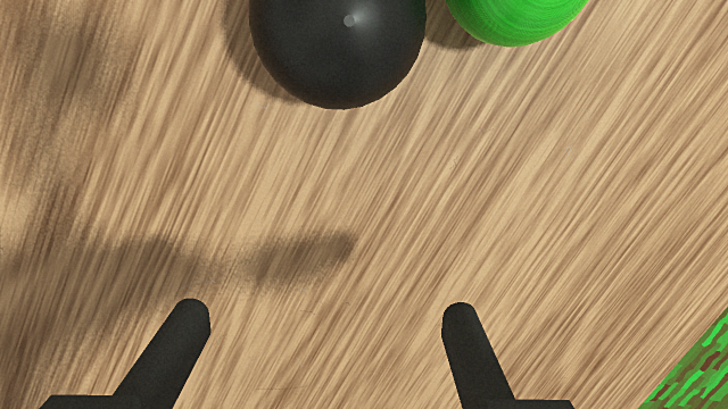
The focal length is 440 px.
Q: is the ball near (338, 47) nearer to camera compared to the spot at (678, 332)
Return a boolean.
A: True
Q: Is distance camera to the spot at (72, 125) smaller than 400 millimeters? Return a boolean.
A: True
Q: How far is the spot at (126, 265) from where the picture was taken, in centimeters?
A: Somewhere near 25.2 centimeters.
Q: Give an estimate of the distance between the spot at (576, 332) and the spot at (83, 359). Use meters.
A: 0.334 meters or so.
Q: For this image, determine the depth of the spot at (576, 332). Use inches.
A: Around 12.8 inches.
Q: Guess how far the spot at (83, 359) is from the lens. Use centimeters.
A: 27.1 centimeters, roughly.
